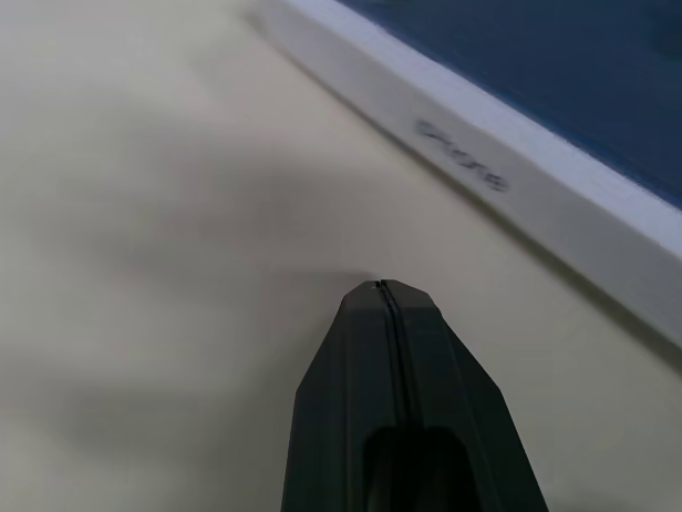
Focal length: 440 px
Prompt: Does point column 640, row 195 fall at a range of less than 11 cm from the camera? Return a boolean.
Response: True

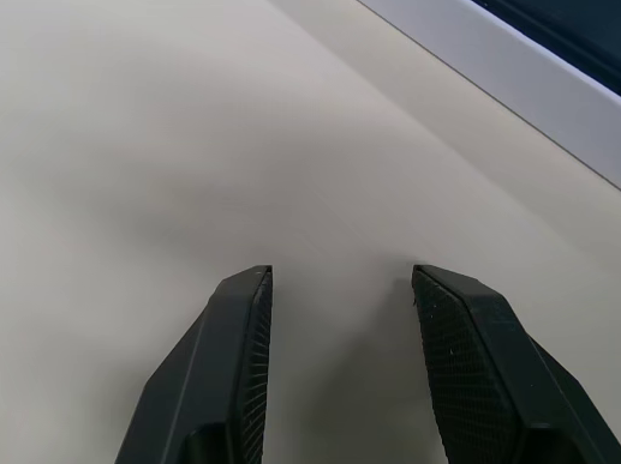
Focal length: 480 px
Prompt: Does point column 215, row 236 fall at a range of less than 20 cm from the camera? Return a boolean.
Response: True

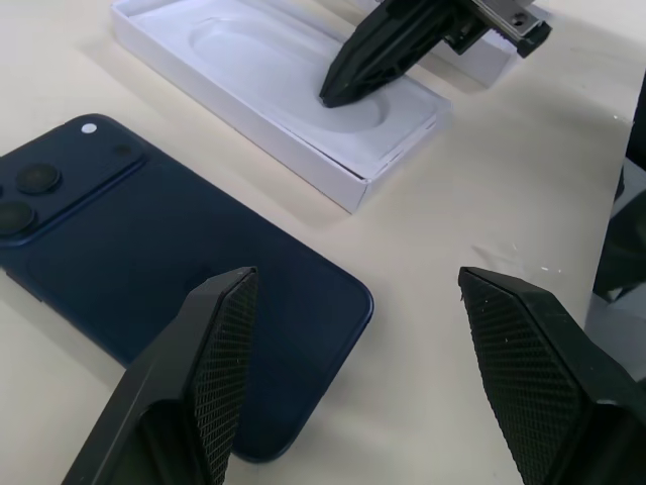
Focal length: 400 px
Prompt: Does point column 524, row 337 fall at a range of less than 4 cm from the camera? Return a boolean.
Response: False

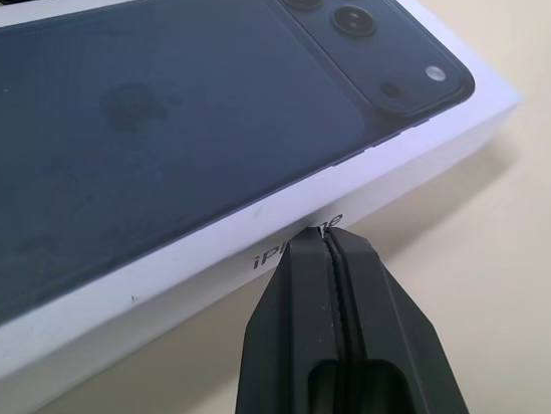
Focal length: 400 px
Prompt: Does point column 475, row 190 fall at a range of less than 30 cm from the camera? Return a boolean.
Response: True

